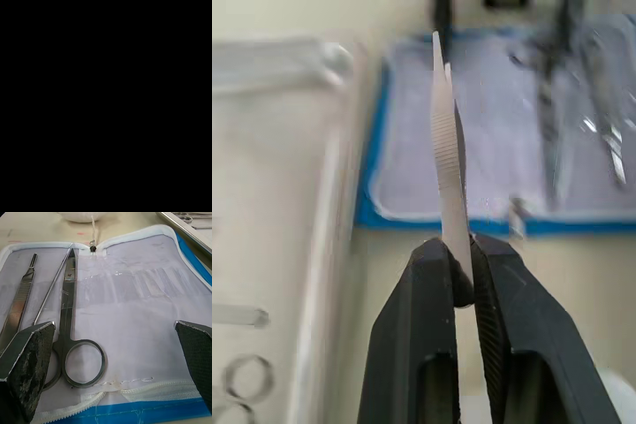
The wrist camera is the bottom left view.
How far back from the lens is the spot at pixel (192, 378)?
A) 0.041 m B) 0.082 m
B) 0.082 m
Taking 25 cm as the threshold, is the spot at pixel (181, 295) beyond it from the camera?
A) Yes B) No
B) No
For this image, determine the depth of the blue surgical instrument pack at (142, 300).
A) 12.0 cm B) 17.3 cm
A) 12.0 cm
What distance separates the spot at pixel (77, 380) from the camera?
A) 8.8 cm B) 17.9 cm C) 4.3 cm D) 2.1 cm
A) 8.8 cm
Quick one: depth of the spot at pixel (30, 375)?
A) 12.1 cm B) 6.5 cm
B) 6.5 cm
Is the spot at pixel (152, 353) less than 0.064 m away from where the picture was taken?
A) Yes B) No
B) No
